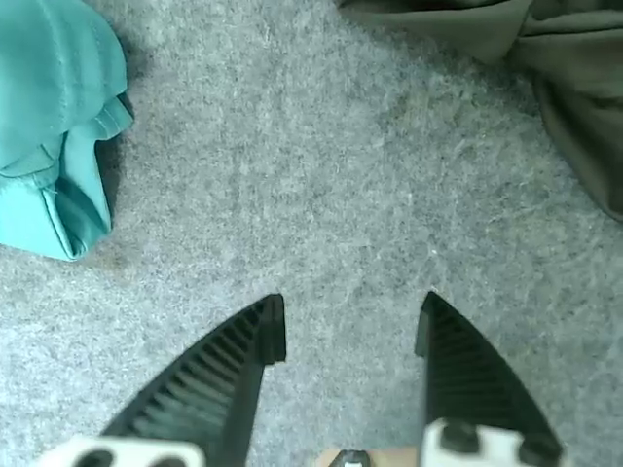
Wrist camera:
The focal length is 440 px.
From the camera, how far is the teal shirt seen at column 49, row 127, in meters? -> 0.180 meters
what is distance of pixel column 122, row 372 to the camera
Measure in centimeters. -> 25.3 centimeters
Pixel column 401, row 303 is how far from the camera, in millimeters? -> 238 millimeters
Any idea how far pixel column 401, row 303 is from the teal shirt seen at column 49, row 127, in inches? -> 7.3 inches
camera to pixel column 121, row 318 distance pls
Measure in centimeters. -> 24.5 centimeters
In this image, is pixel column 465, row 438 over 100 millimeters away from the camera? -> nope
